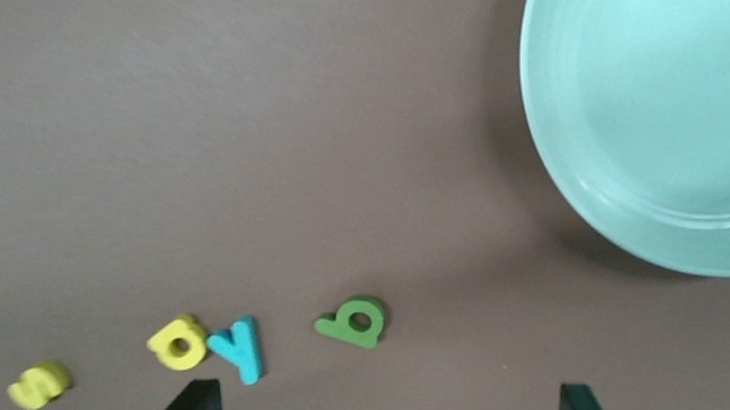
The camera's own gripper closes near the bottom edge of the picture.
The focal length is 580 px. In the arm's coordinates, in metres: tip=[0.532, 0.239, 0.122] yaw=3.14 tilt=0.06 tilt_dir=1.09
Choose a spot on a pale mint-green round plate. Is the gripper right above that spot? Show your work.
Pale mint-green round plate: pixel (715, 23)
Going straight down, the gripper lands at: (415, 265)
Error right in the picture ≈ 0.138 m
Error up in the picture ≈ 0.115 m
Picture right, in the arm's axes = (cos(yaw), sin(yaw)) = (cos(3.14), sin(3.14)) = (-1.000, 0.002)
Picture up, in the arm's axes = (-sin(yaw), cos(yaw)) = (-0.002, -1.000)
Move = error right · picture right + error up · picture up = 0.138 · (-1.000, 0.002) + 0.115 · (-0.002, -1.000) = (-0.138, -0.115) m
Goal = tip + move = (0.532, 0.239) + (-0.138, -0.115) = (0.394, 0.124) m
Distance to move = √((-0.138)² + (-0.115)²) = 0.180 m
Lined up (within 0.02 m)? 0.180 ≥ 0.02, so no
